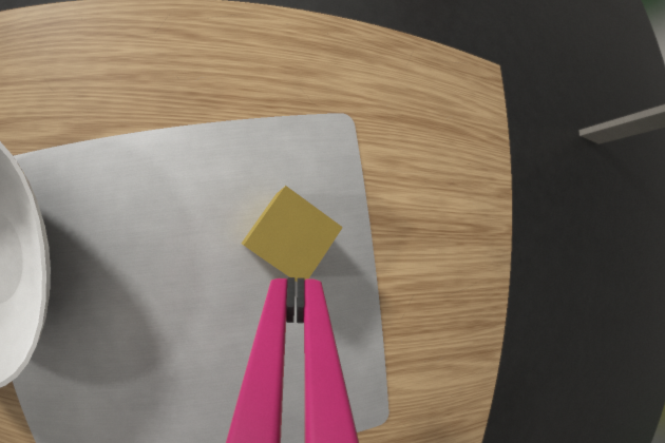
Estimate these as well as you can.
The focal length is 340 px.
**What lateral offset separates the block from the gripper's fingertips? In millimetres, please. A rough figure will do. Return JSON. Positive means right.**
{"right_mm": -4}

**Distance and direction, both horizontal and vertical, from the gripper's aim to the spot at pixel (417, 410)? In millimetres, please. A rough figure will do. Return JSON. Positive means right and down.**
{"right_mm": 98, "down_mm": 184}

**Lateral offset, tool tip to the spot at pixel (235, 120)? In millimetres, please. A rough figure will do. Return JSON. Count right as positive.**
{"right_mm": -44}

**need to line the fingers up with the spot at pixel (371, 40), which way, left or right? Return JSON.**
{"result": "right"}

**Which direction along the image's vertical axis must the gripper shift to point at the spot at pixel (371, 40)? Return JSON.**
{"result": "up"}

